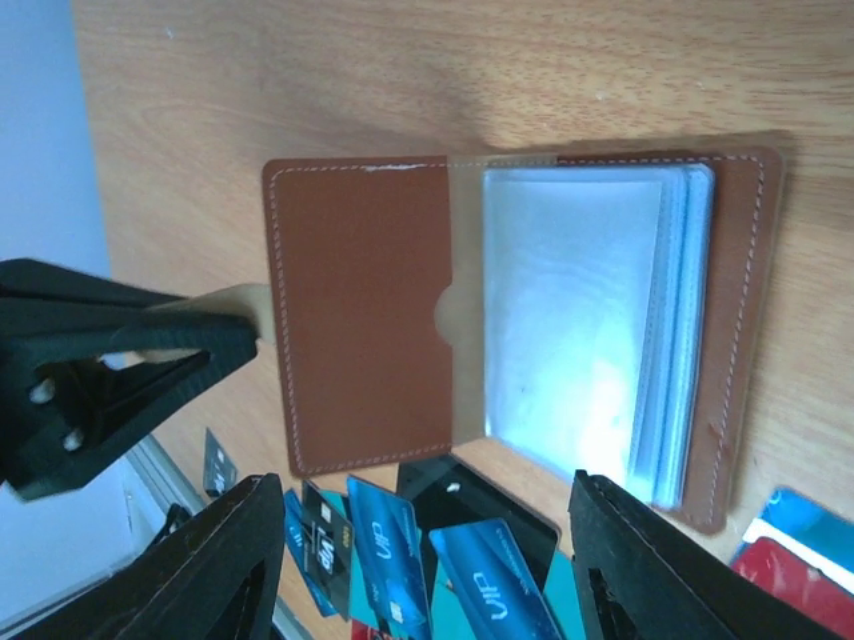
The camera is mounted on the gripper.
- which way does the red VIP card seen at 766,563 need to move to get to the black card seen at 327,532? left or right?
- Left.
- Regarding the picture, is the blue card seen at 494,586 down or up from the card holder seen at 375,239?
- Down.
- Which way should the gripper move sideways to get away from the blue card seen at 494,586, left or right?
- Left.
